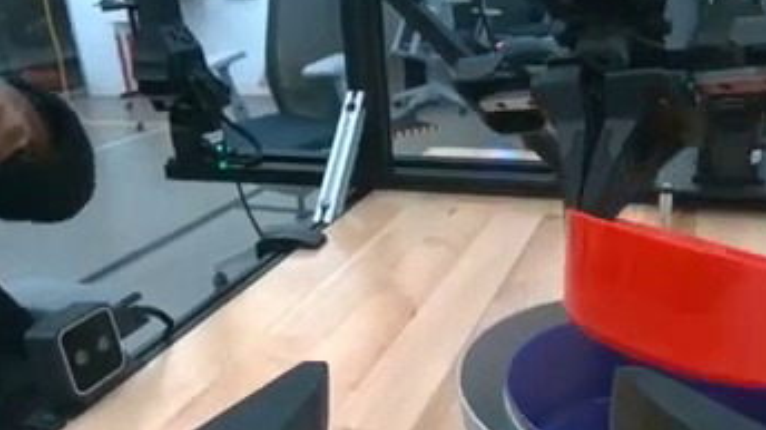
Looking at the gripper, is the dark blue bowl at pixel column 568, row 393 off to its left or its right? Right
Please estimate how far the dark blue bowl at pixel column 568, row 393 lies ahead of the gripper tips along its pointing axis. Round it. 22 cm
